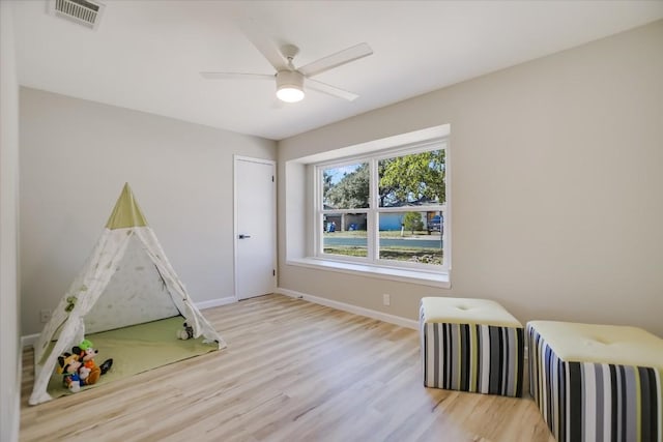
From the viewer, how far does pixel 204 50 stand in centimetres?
230

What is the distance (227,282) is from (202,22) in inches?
128

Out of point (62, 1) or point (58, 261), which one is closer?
point (62, 1)

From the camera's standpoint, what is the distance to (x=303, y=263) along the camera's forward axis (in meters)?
4.57

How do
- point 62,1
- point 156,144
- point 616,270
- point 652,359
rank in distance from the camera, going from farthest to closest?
point 156,144
point 616,270
point 62,1
point 652,359

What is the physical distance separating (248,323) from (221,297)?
951 millimetres

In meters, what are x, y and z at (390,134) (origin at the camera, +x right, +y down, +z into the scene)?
(0.66, -0.99, 3.48)

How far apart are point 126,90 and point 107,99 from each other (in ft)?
1.43

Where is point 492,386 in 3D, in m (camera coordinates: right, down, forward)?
(1.09, 1.12, 2.08)

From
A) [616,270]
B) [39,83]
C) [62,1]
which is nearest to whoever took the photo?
[62,1]

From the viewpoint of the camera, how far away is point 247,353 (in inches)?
108

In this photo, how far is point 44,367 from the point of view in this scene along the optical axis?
2.12 meters

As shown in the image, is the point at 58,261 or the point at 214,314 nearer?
the point at 58,261

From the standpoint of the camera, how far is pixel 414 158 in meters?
3.82

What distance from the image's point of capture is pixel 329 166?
480 centimetres

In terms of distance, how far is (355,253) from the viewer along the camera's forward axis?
4.53 metres

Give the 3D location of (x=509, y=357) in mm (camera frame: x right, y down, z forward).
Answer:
(1184, 911, 2045)

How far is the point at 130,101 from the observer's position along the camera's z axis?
3295mm

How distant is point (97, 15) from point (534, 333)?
3.40 metres

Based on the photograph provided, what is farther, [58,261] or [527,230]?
[58,261]

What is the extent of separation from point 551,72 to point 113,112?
4.26 meters

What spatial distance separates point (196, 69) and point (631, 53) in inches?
128

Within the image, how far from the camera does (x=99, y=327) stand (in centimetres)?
324
